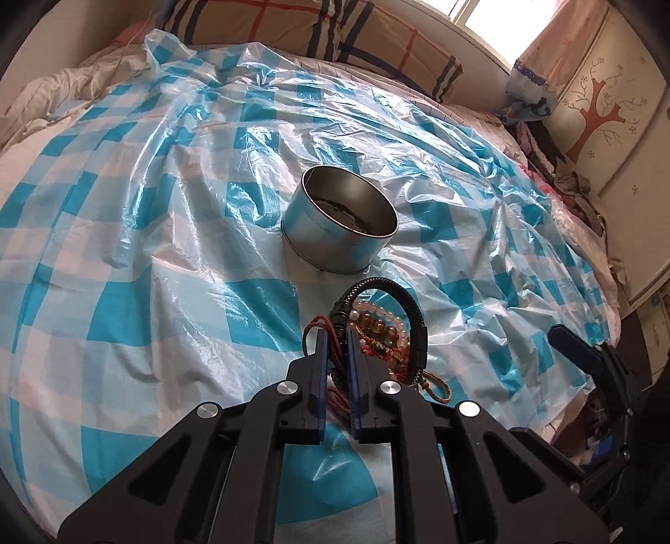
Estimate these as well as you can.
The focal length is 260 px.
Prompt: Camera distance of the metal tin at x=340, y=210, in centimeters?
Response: It's roughly 27.7 cm from the lens.

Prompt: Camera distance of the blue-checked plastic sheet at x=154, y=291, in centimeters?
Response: It's roughly 13.7 cm from the lens.

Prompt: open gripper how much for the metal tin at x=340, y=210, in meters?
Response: Around 0.088 m across.

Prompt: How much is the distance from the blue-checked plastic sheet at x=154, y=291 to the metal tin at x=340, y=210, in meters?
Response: Somewhere around 0.202 m.

